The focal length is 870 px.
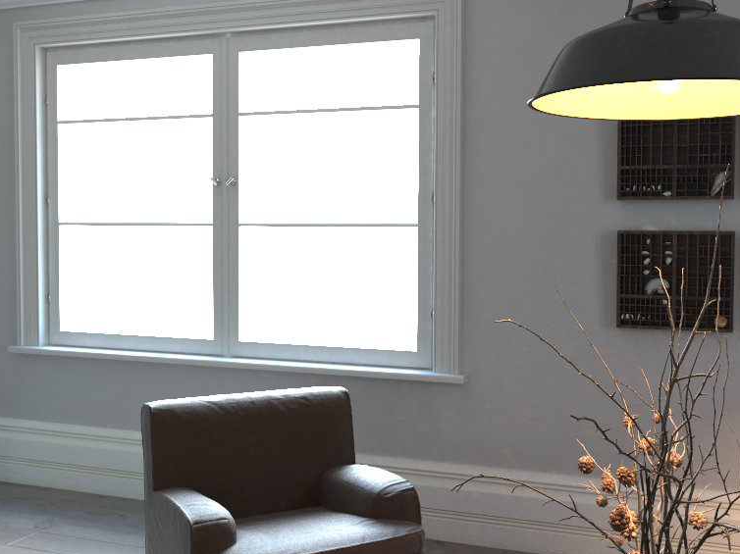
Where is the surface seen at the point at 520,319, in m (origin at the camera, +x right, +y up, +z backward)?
(0.68, -0.19, -3.87)

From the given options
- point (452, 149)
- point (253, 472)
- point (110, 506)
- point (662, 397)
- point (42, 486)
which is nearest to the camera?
point (253, 472)

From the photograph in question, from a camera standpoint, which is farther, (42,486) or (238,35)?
(42,486)

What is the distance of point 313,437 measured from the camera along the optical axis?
11.2 feet

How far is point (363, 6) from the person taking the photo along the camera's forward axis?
4.08 meters

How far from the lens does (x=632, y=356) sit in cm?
368

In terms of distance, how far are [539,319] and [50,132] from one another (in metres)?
2.91

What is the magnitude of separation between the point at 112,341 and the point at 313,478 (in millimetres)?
1894

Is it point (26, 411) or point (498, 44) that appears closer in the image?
point (498, 44)

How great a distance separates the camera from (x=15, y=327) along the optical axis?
16.5 feet

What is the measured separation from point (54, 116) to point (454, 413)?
9.06 feet

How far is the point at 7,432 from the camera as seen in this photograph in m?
5.06

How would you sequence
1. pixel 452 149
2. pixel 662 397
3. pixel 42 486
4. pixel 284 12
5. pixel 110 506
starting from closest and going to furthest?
pixel 662 397 < pixel 452 149 < pixel 284 12 < pixel 110 506 < pixel 42 486

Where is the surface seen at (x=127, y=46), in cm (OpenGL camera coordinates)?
(-128, 122, -469)

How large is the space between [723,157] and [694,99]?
6.36ft

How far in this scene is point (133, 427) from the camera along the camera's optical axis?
15.5 ft

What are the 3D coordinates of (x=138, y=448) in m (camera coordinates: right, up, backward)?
(-1.22, -0.91, -4.70)

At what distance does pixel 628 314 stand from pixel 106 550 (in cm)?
252

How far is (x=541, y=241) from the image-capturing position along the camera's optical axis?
3817 mm

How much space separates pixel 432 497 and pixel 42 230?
262cm

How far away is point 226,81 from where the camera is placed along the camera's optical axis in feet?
14.6

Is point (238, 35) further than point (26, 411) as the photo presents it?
No

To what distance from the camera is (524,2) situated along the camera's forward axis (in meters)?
3.80
